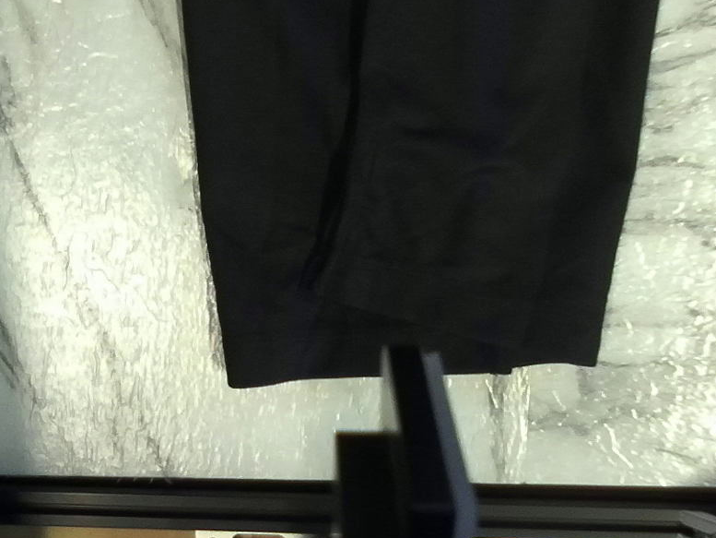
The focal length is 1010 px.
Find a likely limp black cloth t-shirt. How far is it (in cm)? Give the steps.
Pixel: (420, 4)
Edge pixels: (194, 128), (639, 128)
Size in the image = 639 - 194 = 445 px
True size: about 19.7 cm
Depth = focal length * true size / size in the image = 1010 * 19.7 / 445 = 44.7 cm
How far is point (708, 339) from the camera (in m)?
0.477
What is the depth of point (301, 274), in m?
0.473
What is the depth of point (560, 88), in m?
0.441
